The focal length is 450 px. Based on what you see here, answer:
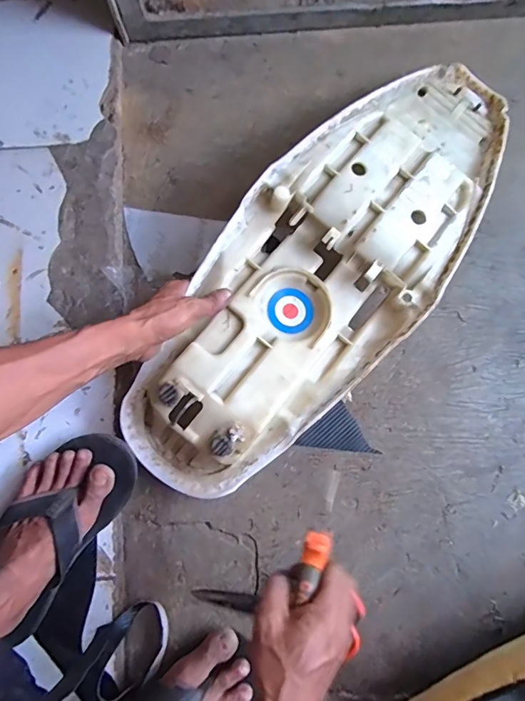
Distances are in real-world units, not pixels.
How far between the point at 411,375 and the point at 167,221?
406 mm

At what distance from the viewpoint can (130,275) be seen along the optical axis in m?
0.626

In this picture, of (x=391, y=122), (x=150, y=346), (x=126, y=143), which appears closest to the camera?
(x=150, y=346)

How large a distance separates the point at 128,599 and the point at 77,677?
14.2cm

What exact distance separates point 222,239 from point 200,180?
0.554 ft

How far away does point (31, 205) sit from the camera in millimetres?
631

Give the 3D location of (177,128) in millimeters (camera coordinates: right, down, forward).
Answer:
(-130, -338, 677)

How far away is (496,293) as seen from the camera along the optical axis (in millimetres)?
610

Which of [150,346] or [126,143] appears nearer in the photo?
[150,346]

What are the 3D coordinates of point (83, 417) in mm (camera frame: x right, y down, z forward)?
(-233, 87, 581)

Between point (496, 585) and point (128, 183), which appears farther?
point (128, 183)

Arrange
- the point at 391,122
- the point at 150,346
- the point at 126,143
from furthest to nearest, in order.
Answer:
the point at 126,143 > the point at 391,122 > the point at 150,346

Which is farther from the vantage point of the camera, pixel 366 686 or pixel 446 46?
pixel 446 46

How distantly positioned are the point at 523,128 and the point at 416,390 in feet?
1.377

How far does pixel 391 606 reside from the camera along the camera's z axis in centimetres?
53.8

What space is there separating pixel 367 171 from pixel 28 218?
47.0 centimetres

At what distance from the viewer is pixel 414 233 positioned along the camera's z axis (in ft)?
1.837

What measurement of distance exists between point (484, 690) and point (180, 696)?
317 mm

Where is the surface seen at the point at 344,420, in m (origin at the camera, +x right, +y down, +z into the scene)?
(0.108, 0.091, 0.582)

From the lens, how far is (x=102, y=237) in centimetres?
62.8

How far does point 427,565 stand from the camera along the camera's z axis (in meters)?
0.545

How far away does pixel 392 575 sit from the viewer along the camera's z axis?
1.787 feet

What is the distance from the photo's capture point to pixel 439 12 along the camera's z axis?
0.668m
